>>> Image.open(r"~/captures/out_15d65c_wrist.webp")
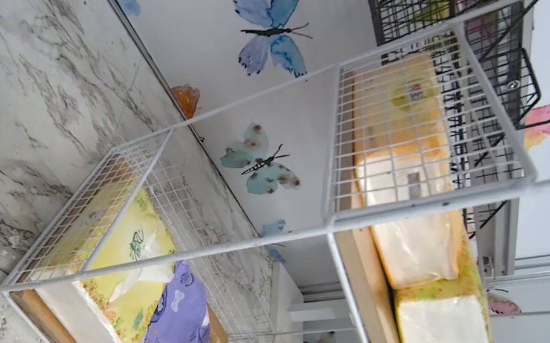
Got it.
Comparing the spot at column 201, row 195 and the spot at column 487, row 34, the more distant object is the spot at column 201, row 195.
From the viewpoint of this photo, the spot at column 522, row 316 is 81 centimeters away.
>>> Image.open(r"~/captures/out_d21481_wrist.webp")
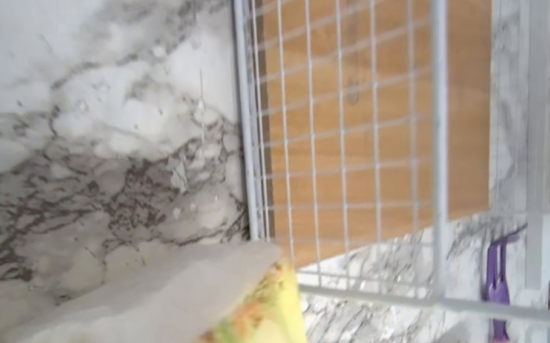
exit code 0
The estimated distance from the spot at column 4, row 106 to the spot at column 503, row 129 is 48 centimeters.
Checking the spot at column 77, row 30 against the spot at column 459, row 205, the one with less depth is the spot at column 77, row 30.
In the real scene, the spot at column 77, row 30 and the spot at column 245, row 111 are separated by 7 centimeters, point to point.
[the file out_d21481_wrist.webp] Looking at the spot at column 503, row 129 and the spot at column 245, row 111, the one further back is the spot at column 503, row 129.
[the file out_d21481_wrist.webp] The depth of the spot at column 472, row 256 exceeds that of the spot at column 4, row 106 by 31 centimeters.
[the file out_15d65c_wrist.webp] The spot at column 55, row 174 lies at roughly 34 centimeters from the camera.
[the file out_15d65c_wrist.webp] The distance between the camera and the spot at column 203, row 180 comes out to 61 centimeters.
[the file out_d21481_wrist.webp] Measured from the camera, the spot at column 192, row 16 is 17 centimeters away.
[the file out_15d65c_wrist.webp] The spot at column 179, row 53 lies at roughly 57 centimeters from the camera.
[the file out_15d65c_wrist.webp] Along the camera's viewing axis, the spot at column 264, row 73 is 59 centimeters out.
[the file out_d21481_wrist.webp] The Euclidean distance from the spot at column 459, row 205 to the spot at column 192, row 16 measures 28 centimeters.
